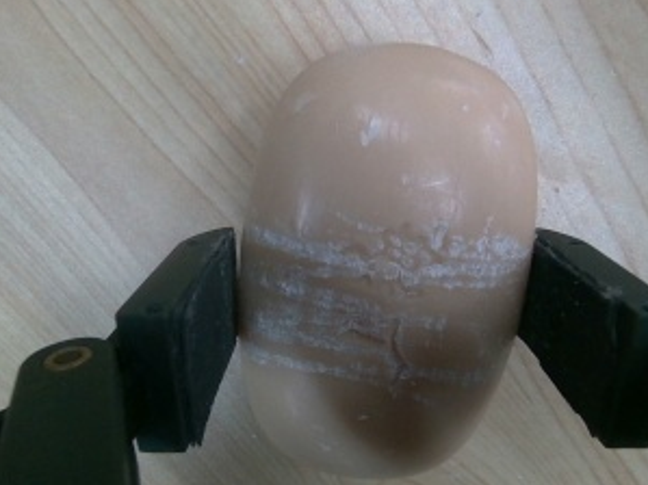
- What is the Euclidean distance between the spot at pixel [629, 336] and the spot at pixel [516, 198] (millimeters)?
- About 25 mm.
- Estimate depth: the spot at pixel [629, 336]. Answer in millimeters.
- I'd estimate 63 mm.
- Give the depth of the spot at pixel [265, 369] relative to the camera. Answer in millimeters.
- The camera is 81 mm from the spot at pixel [265, 369].
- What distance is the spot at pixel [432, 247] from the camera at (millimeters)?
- About 70 mm.
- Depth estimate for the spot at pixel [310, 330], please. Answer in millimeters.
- It's 75 mm away.
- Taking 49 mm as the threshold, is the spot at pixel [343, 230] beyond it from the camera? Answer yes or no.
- yes
